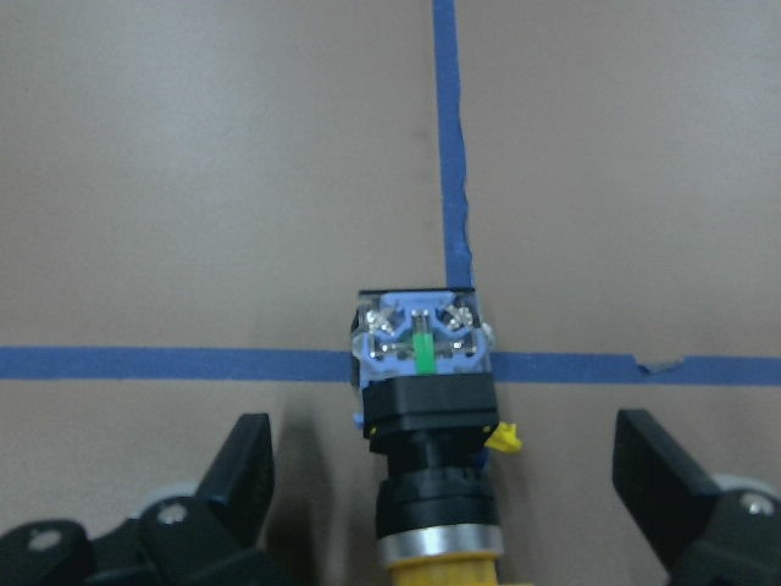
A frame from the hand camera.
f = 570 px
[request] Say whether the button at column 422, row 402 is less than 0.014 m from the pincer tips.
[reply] No
